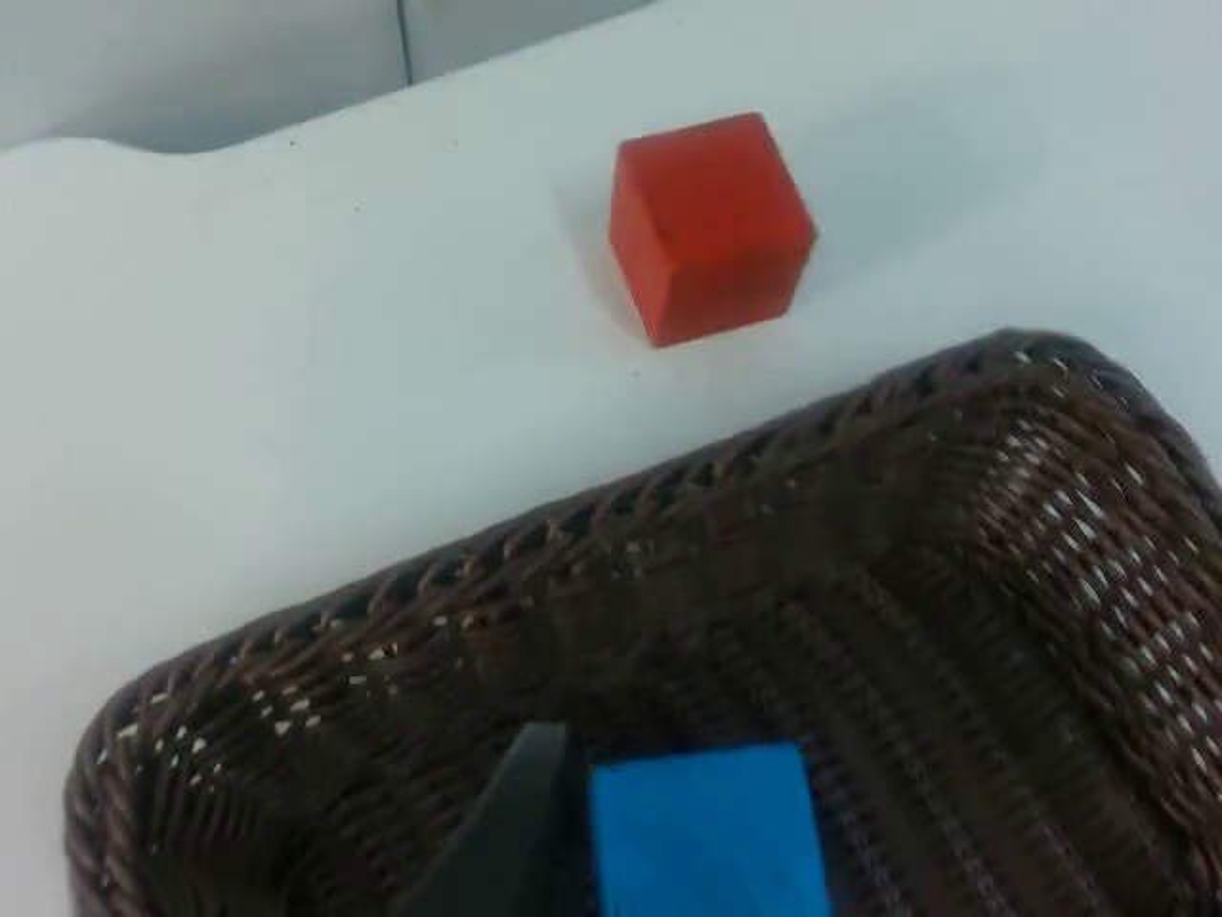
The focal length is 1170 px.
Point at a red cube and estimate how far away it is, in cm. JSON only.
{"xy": [711, 226], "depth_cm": 35.5}
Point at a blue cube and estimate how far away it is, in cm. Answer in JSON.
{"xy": [707, 837], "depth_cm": 26.5}
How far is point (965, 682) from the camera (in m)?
0.34
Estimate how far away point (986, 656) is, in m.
0.34
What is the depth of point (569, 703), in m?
0.33
